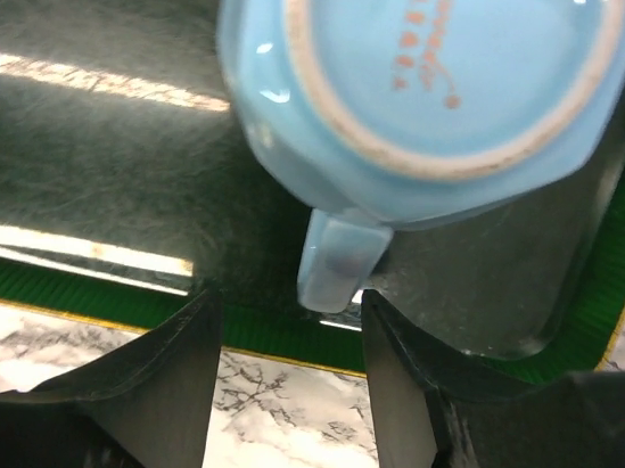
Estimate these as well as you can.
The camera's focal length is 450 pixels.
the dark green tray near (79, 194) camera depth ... 18 centimetres.
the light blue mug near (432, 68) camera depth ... 7 centimetres.
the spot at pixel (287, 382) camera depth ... 21 centimetres.
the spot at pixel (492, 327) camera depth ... 20 centimetres.
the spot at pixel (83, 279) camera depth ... 19 centimetres.
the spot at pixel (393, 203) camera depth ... 8 centimetres.
